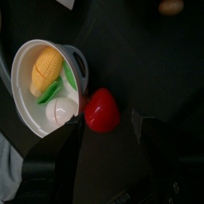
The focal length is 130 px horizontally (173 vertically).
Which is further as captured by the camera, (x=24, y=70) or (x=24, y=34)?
(x=24, y=34)

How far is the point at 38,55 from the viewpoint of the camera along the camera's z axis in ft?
0.622

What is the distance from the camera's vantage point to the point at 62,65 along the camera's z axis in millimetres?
197

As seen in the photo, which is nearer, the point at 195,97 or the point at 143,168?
the point at 195,97

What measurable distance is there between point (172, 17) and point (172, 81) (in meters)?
0.066

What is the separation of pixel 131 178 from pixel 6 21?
318 millimetres

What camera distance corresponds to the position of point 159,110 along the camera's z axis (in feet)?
0.649

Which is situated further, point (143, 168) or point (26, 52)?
point (143, 168)

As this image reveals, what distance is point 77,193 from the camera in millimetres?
284

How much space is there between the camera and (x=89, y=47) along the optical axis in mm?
205

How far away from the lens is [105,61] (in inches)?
8.01

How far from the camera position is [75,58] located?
6.60 inches

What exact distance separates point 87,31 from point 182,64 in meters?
0.147

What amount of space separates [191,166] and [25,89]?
0.735ft

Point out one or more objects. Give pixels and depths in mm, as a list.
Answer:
- bowl [23, 88]: 199 mm

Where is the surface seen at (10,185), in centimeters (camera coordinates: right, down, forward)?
(-31.0, 21.2, 41.8)

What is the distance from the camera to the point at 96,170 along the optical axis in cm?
25.4

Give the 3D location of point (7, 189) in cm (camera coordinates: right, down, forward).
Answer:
(-32.4, 22.5, 42.3)
